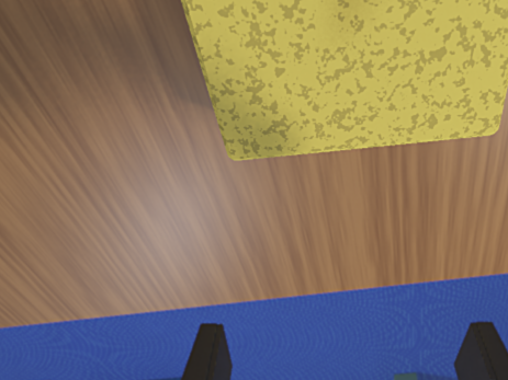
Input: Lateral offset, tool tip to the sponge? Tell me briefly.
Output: Roughly 0.4 cm right.
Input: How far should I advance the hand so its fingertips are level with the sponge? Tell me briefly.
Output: Close to 7.0 cm.
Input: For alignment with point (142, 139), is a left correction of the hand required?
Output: Yes.
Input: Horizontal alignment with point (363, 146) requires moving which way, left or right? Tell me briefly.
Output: Right for point (363, 146).
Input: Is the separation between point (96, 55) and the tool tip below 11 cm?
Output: No.
